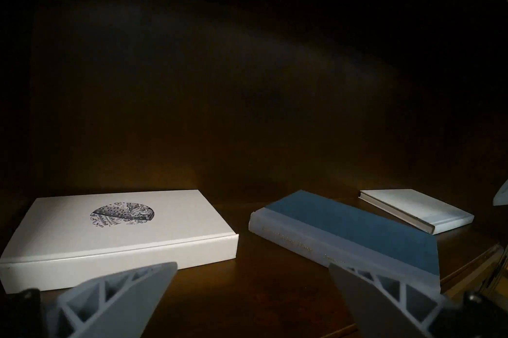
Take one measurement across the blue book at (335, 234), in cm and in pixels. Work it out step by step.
Actual span ≈ 24.1 cm
Edges: (258, 209), (439, 269)
Apparent span = √((439 − 258)² + (269 − 209)²) = 191 px
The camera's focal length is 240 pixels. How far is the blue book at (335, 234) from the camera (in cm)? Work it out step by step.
Depth = focal length × actual span / apparent span = 240 × 24.1 / 191 = 30.3 cm
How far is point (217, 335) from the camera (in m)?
0.182
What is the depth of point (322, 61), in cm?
39.6
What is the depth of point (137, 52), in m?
0.281
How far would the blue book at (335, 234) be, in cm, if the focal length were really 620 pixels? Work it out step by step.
Depth = focal length × actual span / apparent span = 620 × 24.1 / 191 = 78.2 cm
